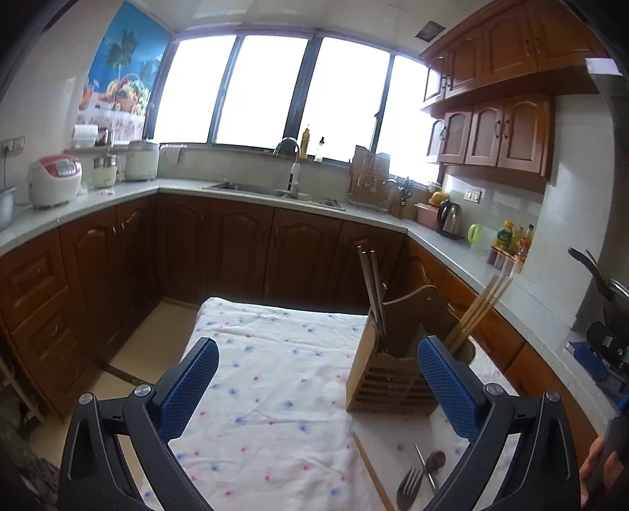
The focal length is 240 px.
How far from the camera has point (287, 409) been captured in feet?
0.94

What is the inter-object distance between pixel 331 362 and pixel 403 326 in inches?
5.83

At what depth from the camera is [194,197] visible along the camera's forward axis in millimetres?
1131

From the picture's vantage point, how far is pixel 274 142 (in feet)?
5.59

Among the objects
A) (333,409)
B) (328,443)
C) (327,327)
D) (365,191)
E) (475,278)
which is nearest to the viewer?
(328,443)

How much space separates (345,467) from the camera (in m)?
0.21

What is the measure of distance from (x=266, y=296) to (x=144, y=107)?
6.364ft

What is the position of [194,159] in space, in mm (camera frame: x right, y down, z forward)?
(-950, -835, 1547)

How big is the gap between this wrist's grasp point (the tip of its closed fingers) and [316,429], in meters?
0.22

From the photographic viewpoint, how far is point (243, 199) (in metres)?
1.16

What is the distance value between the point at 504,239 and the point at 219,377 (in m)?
1.38

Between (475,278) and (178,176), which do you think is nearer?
(475,278)

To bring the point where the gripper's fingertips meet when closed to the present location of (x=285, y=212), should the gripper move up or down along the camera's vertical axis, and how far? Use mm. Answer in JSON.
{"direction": "up", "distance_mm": 321}

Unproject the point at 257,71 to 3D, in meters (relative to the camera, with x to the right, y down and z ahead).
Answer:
(-0.494, -1.609, 1.443)

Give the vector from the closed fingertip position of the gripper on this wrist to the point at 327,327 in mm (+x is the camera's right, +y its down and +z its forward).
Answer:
(19, 83, 348)

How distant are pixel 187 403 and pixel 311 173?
172.1 centimetres

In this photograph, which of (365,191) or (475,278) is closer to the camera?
(475,278)

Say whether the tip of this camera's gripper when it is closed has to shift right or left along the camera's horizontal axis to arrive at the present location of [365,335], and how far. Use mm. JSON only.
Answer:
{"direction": "right", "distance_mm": 62}

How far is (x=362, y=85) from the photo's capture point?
5.011 feet

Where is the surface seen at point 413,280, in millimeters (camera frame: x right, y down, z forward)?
(451, 54, 1090)

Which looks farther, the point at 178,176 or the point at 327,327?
the point at 178,176

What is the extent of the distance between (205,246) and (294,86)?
1417 mm

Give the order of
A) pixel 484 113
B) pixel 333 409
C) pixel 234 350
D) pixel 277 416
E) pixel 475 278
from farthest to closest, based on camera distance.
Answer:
pixel 484 113 → pixel 475 278 → pixel 234 350 → pixel 333 409 → pixel 277 416

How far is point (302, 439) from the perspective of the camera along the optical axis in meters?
0.24

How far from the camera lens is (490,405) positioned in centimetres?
5.6

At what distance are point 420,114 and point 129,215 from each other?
2.14 metres

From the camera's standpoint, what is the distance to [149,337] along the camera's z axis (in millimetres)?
1097
